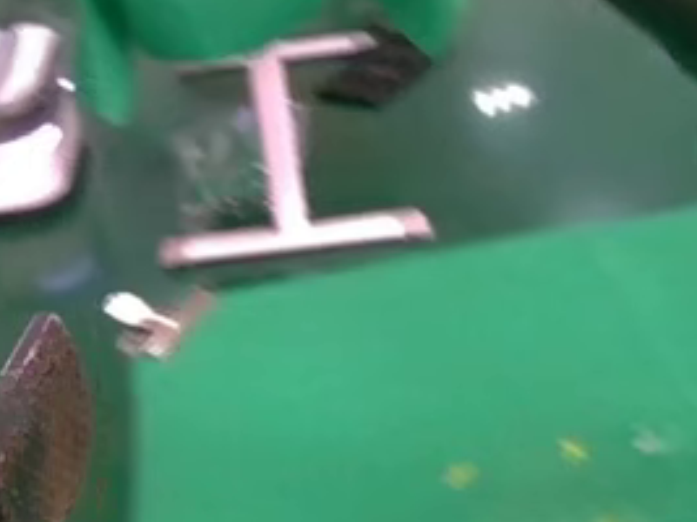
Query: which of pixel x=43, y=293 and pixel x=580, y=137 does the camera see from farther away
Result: pixel x=580, y=137
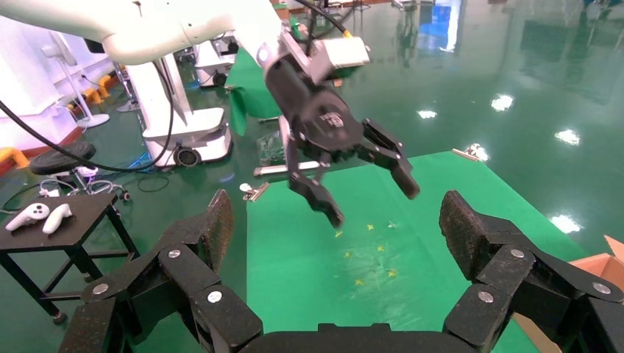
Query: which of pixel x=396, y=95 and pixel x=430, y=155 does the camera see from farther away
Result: pixel x=396, y=95
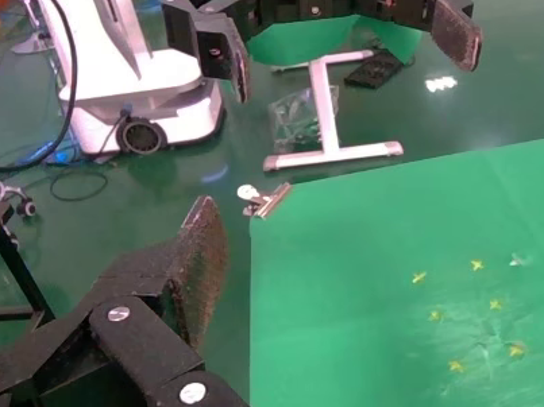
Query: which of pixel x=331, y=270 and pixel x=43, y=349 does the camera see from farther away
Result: pixel x=331, y=270
